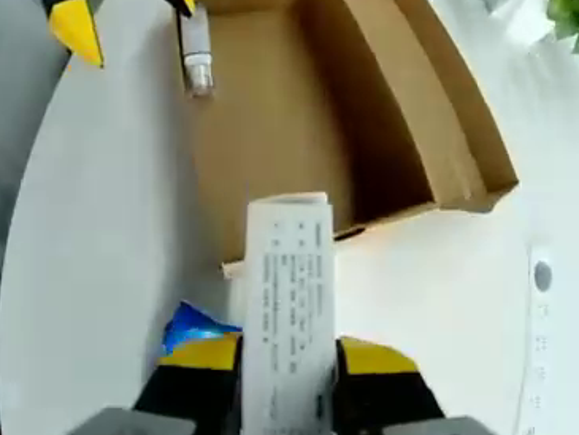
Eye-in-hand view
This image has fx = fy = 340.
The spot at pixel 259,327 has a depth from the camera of 0.09m.
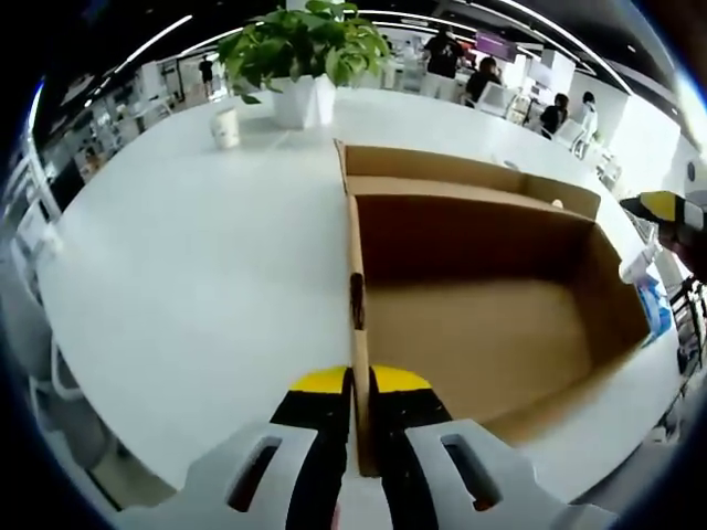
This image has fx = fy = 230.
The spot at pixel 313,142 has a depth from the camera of 0.39m.
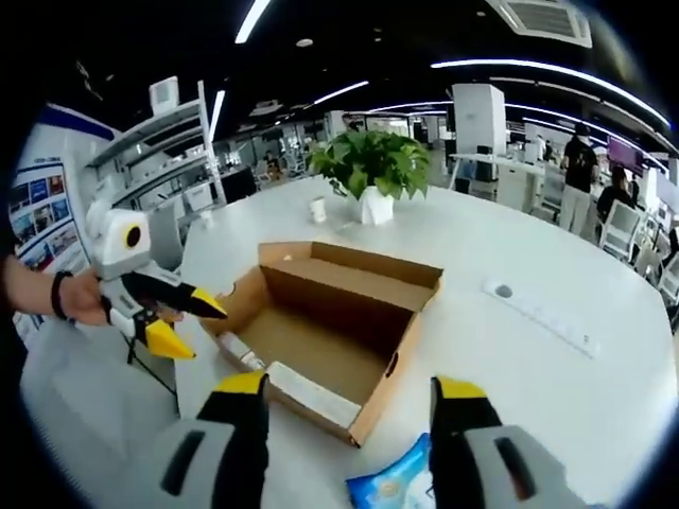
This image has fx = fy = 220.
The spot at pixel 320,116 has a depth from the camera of 5.25m.
